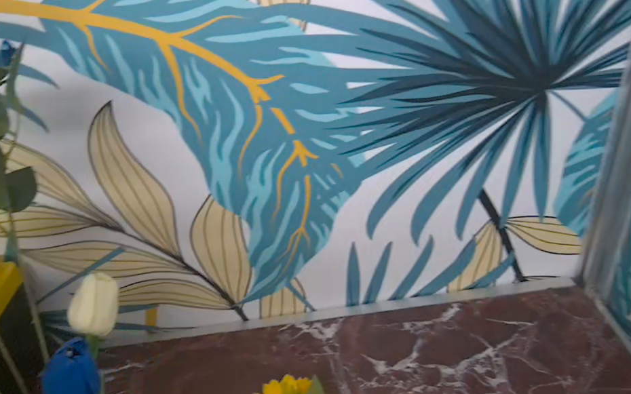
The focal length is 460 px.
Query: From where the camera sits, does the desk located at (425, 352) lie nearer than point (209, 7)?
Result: no
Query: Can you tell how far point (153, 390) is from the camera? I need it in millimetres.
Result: 615
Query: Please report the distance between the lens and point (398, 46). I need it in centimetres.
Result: 56.2
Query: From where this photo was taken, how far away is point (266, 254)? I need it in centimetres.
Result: 68.0
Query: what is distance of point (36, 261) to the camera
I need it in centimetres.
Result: 66.1
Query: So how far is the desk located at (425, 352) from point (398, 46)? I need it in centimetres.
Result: 36.7
